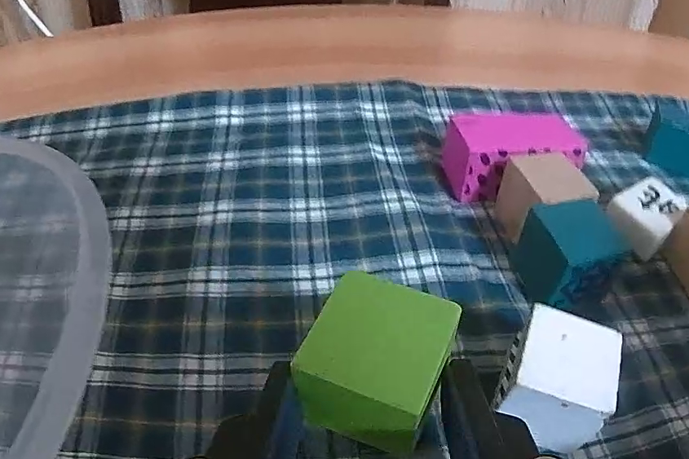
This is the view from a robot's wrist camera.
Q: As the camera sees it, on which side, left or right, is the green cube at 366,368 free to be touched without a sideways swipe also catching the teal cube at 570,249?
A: left
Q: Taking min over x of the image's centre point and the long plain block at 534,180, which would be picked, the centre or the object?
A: the centre
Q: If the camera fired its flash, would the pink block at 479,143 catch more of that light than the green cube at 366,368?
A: no
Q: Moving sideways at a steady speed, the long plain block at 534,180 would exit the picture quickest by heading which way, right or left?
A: right
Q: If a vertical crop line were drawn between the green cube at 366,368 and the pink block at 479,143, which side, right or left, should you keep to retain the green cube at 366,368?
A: left
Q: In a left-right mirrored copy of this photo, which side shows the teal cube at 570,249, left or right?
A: left
